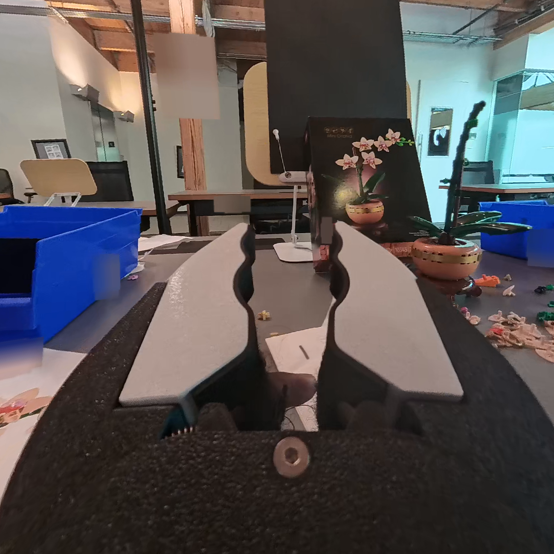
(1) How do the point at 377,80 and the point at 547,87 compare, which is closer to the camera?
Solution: The point at 377,80.
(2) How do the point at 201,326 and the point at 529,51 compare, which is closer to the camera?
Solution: The point at 201,326.
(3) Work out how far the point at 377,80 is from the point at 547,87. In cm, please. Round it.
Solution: Around 610cm.
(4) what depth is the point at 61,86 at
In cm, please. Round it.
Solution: Around 405cm.
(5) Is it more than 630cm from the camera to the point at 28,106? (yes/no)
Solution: No.
